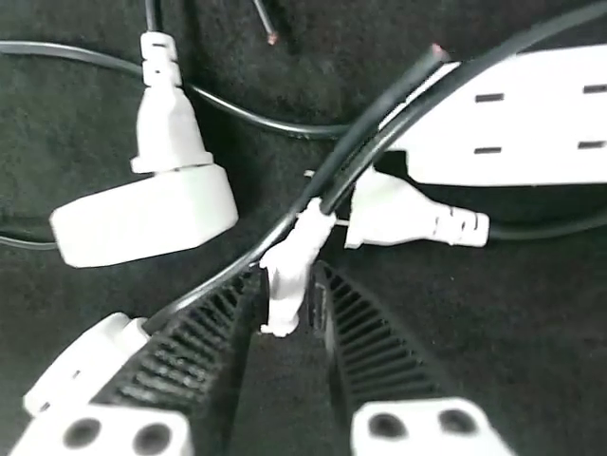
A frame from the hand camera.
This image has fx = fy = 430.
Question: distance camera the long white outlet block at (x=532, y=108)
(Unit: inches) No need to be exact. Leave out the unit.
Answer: 4

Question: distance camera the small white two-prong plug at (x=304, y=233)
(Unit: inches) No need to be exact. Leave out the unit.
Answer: 5

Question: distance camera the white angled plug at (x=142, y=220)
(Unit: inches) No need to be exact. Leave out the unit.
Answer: 5

